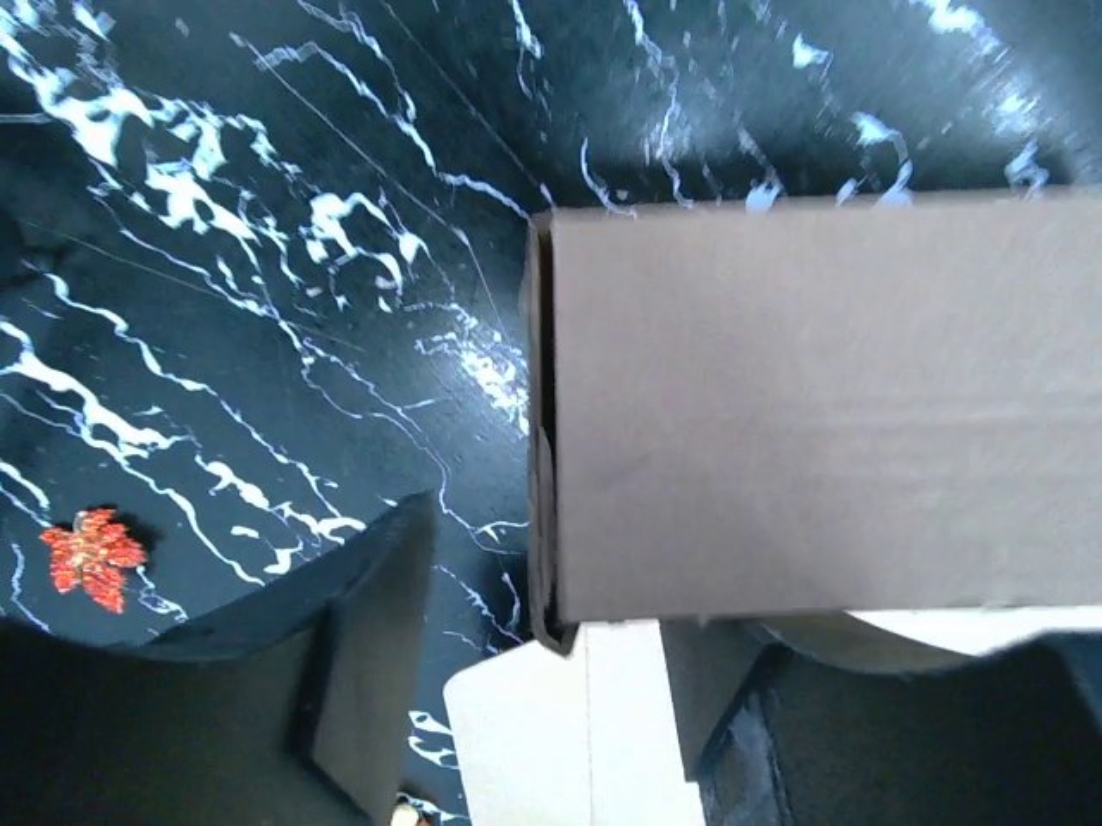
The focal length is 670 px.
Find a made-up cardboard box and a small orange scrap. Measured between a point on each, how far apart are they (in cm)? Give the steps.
Made-up cardboard box: at (810, 405), depth ≈ 9.5 cm
Small orange scrap: at (90, 554), depth ≈ 28.7 cm
Offset across the image ≈ 24.4 cm
Depth offset = 28.7 - 9.5 = 19.2 cm
Distance = sqrt(offset across the image^2 + depth offset^2) = sqrt(24.4^2 + 19.2^2) = 31.0 cm
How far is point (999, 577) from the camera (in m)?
0.090
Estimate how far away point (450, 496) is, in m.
0.281
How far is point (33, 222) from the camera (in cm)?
24.0
